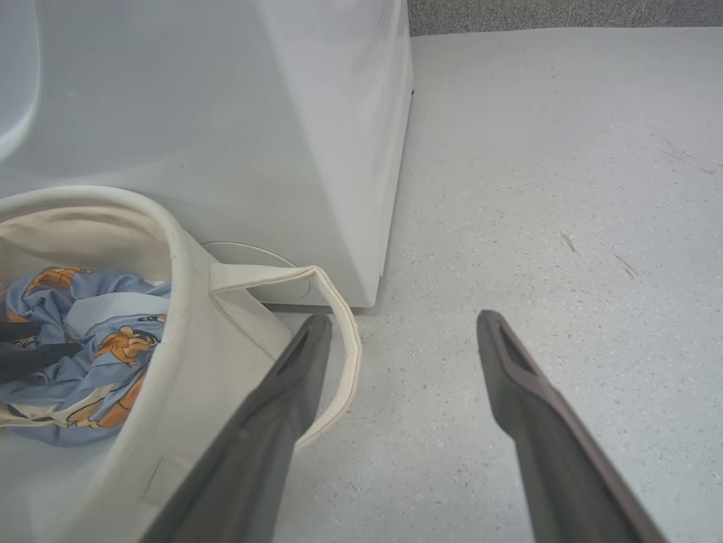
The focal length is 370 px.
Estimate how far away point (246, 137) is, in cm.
21.8
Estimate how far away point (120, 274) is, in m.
0.320
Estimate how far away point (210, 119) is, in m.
0.210
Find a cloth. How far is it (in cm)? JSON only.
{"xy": [65, 406], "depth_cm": 24.3}
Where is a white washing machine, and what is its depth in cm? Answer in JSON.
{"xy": [219, 104], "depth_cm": 20.1}
